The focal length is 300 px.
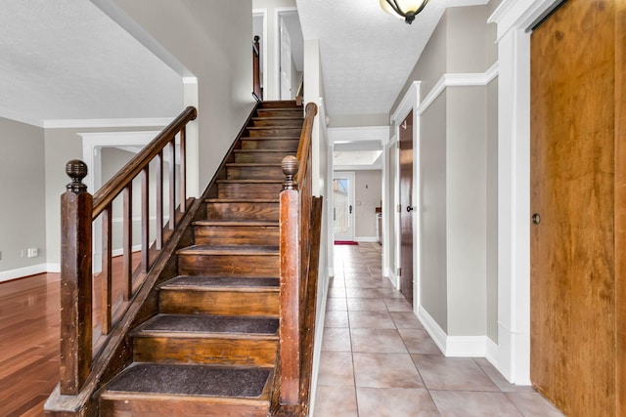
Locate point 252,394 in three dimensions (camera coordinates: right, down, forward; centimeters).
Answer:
(-26, 81, 129)

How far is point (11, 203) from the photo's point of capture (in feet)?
13.8

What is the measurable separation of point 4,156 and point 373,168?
24.8 ft

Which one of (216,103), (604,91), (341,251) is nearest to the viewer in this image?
(604,91)

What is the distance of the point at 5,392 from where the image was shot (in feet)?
5.43

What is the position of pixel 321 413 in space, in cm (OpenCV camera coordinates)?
(4, 105, 152)

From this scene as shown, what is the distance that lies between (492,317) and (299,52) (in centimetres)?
635

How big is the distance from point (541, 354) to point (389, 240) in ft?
8.93

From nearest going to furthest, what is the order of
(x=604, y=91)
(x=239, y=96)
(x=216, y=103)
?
(x=604, y=91), (x=216, y=103), (x=239, y=96)

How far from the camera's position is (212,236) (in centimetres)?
222

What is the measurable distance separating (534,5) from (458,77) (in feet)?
1.80

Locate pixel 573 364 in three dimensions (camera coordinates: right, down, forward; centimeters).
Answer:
(123, 74, 140)

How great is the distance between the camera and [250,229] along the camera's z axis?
2213 mm

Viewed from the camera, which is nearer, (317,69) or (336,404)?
(336,404)

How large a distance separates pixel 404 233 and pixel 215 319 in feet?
7.90

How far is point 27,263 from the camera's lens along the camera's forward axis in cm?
440

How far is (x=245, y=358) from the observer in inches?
59.5

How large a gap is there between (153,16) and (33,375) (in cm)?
230

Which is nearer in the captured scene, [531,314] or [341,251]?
[531,314]

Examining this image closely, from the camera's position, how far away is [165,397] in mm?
1269

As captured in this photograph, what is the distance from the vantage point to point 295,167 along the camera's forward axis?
123 cm

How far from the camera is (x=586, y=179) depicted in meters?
1.33
